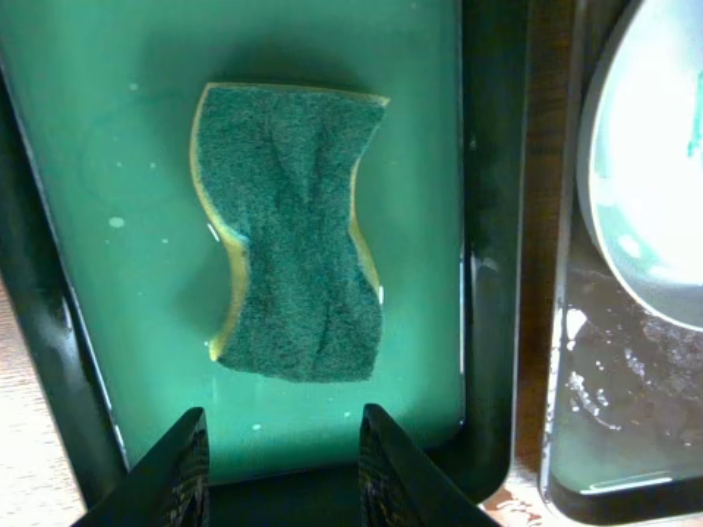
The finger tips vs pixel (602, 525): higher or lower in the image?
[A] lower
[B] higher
B

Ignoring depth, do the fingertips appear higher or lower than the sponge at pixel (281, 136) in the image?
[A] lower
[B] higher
A

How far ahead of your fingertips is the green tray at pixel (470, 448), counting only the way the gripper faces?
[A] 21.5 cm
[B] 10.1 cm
B

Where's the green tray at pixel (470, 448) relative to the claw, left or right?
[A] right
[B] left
A

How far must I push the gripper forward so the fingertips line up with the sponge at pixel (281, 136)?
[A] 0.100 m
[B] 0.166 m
A

